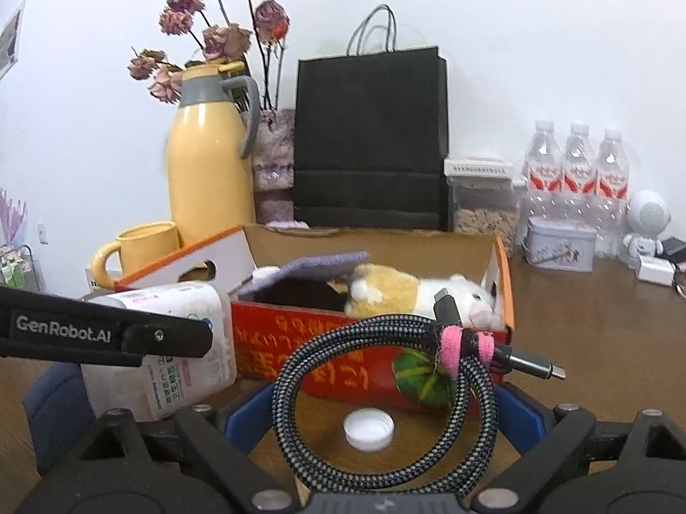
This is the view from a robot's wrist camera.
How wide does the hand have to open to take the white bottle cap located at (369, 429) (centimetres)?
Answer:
I'd estimate 3.0 cm.
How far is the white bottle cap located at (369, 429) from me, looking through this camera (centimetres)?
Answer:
That's 22.3 cm.
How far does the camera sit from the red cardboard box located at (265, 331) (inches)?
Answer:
Depth: 9.9 in.
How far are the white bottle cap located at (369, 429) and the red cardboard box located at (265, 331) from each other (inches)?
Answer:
They're about 3.7 in apart.
